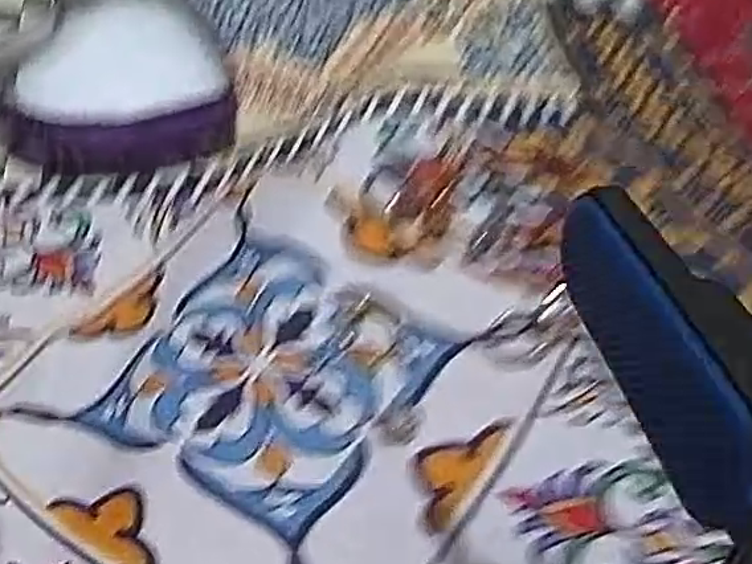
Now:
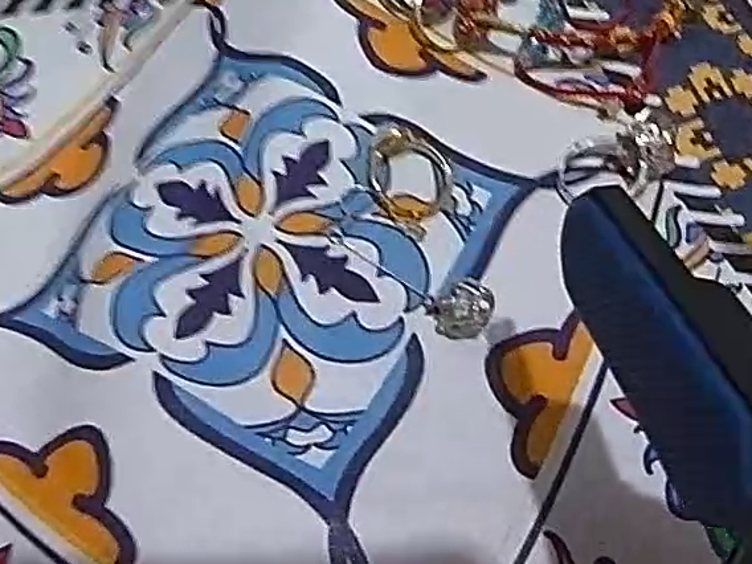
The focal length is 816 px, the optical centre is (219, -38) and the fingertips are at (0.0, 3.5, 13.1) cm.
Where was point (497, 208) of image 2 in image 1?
[435, 357]
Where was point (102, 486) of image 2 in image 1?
[137, 524]
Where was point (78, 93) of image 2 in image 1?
[134, 262]
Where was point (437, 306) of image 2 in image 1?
[382, 421]
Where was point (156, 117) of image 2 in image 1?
[193, 282]
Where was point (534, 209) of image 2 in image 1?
[463, 360]
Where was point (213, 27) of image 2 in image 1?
[239, 218]
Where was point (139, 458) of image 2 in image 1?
[164, 507]
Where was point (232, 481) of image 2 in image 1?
[226, 524]
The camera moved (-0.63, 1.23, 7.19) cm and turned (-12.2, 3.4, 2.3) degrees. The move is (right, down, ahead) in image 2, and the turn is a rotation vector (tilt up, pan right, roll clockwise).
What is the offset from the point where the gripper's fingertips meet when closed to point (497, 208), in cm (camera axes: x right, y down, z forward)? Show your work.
Match in image 1: (435, 357)
Lens distortion: too large to triangulate
Estimated depth ≈ 15.9 cm
Right of the camera ≈ 5.8 cm
Down from the camera ≈ 5.2 cm
From the fingertips = (right, down, depth) − fingertips = (5.8, 5.2, 15.9) − (0.0, 3.5, 13.1) = (5.8, 1.7, 2.8) cm
Between the fingers? no
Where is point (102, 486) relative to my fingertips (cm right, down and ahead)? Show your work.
Match in image 1: (137, 524)
Lens distortion: too large to triangulate
Estimated depth ≈ 11.4 cm
Right of the camera ≈ -1.9 cm
Down from the camera ≈ 8.7 cm
From the fingertips = (right, down, depth) − fingertips = (-1.9, 8.7, 11.4) − (0.0, 3.5, 13.1) = (-1.9, 5.2, -1.7) cm
Between the fingers? no
